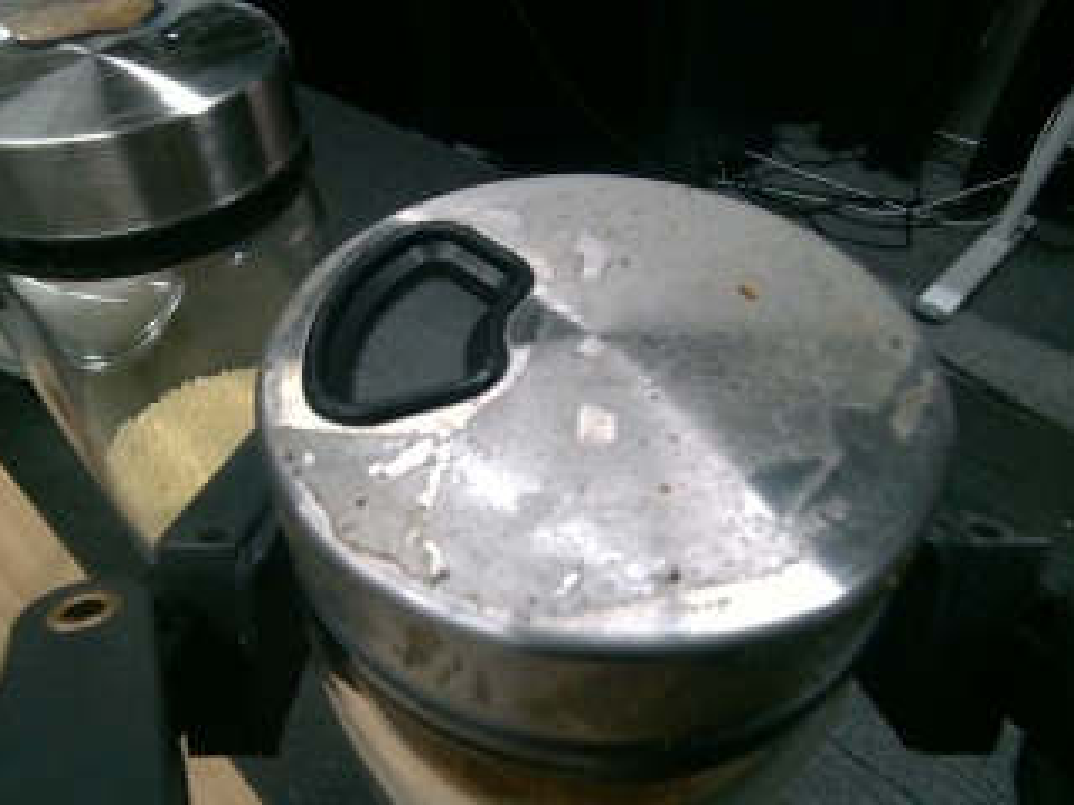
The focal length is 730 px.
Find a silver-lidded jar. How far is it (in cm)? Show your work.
Pixel: (605, 518)
Edge pixels: (276, 488), (941, 488)
Span in the image = 941 - 276 = 665 px
True span ~ 5.4 cm
Distance = focal length * true span / span in the image = 730 * 5.4 / 665 = 5.9 cm
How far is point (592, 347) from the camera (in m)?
0.068
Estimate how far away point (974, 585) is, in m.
0.071
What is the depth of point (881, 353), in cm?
6.7
